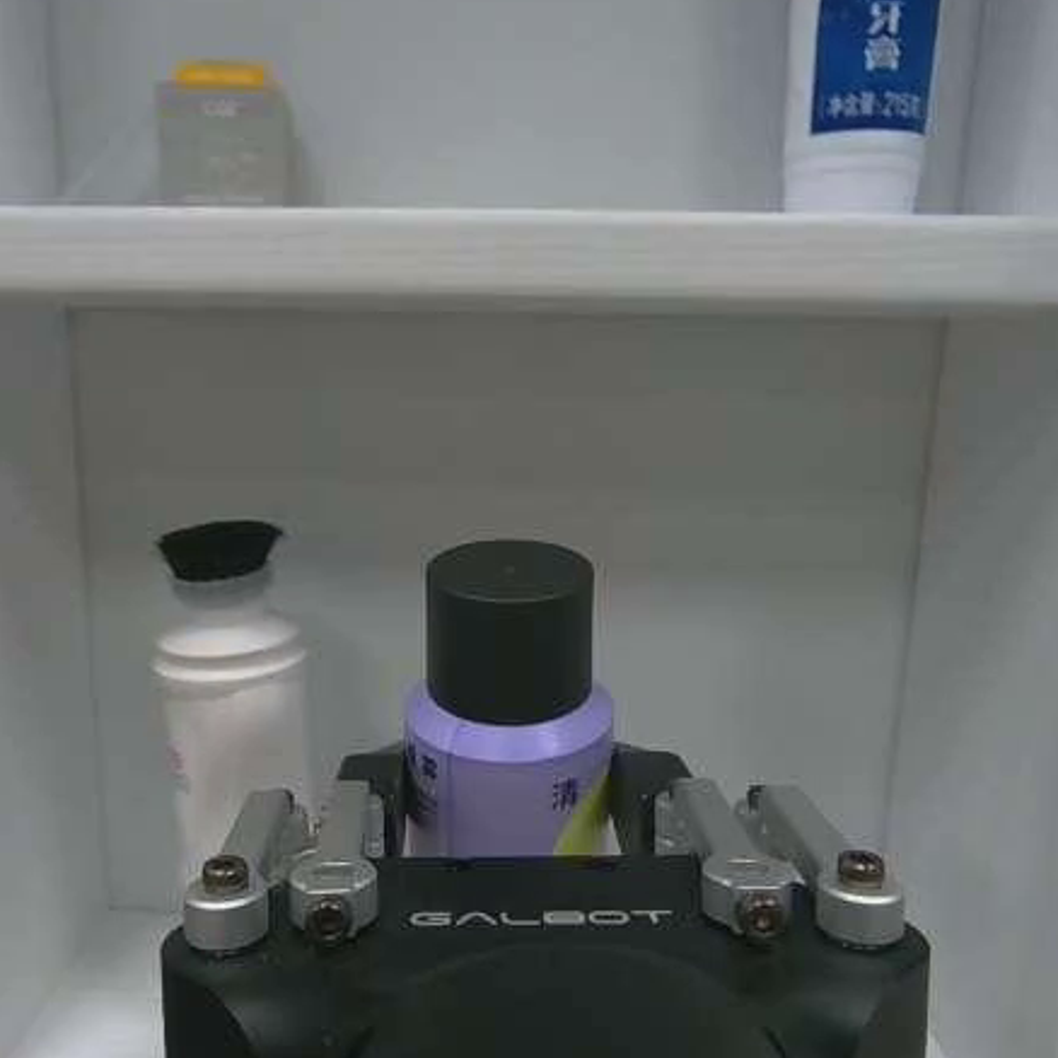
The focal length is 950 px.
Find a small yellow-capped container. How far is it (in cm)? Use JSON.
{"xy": [218, 134], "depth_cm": 24.8}
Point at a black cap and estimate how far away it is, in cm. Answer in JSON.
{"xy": [221, 551], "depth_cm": 23.7}
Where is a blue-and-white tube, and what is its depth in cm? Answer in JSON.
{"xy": [865, 73], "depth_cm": 22.5}
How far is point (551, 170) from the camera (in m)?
0.266
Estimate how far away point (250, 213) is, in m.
0.197
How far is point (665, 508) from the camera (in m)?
0.291
